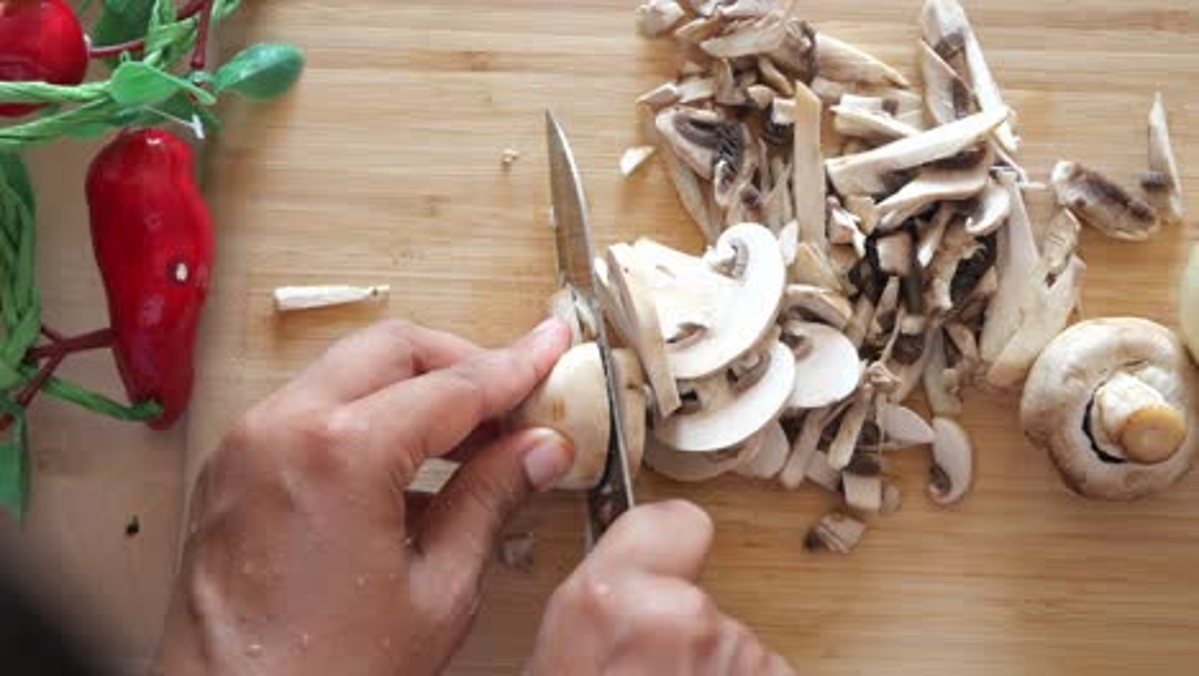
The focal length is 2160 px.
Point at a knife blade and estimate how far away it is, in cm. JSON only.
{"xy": [582, 290], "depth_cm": 57.5}
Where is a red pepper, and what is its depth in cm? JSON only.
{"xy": [152, 262], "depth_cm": 59.0}
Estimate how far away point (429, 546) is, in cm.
54.8
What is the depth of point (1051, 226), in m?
0.599
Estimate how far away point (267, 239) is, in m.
0.607
